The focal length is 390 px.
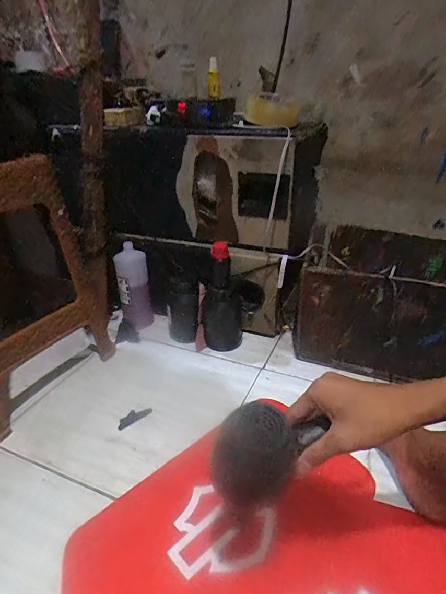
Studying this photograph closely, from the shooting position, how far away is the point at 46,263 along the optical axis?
809 millimetres

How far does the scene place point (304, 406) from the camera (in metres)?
0.402

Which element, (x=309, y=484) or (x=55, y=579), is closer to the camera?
(x=55, y=579)

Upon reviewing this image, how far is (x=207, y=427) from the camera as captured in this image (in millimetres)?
751

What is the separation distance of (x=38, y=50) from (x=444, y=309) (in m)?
1.316

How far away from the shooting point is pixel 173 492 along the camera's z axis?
2.012 ft

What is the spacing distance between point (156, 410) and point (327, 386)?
47.0 centimetres

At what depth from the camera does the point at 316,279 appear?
0.799 m

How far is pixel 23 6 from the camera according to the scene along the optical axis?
1096 mm

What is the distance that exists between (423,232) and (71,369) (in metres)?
0.939

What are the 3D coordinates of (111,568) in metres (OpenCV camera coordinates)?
(-0.153, 0.373, 0.532)

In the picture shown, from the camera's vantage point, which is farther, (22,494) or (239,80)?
(239,80)

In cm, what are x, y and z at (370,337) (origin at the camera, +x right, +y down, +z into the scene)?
(31.7, 8.8, 83.6)

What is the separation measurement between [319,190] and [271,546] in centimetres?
76.5

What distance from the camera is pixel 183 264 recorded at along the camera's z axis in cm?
97.6

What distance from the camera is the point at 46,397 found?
2.702 ft

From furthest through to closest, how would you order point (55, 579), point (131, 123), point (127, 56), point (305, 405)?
point (127, 56), point (131, 123), point (55, 579), point (305, 405)

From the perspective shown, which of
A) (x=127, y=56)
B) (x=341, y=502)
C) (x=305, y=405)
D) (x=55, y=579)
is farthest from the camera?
(x=127, y=56)

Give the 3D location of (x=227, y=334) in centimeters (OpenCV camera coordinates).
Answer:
(1.2, 9.5, 96.8)

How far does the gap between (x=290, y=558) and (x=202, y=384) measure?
36.6 cm

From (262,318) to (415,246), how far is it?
46.7 centimetres

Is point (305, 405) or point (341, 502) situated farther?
point (341, 502)

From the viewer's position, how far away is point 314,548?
21.55 inches
